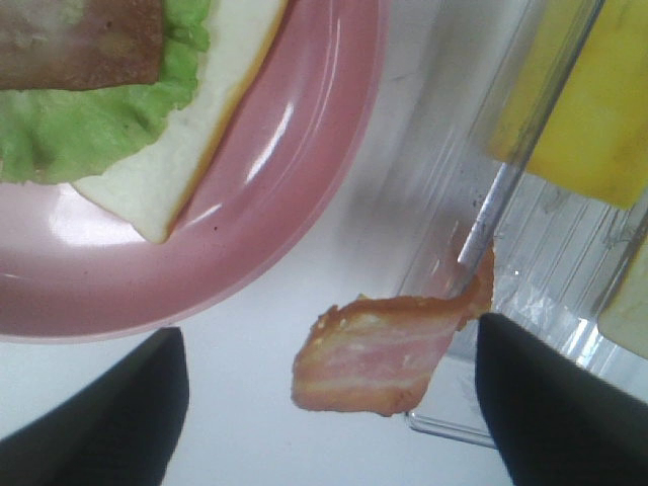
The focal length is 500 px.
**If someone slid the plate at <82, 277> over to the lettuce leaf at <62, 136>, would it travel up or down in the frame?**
up

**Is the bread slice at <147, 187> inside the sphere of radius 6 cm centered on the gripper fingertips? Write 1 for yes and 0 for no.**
0

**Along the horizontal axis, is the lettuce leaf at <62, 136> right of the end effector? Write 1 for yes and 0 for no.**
0

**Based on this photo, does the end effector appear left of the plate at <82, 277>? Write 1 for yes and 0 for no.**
0

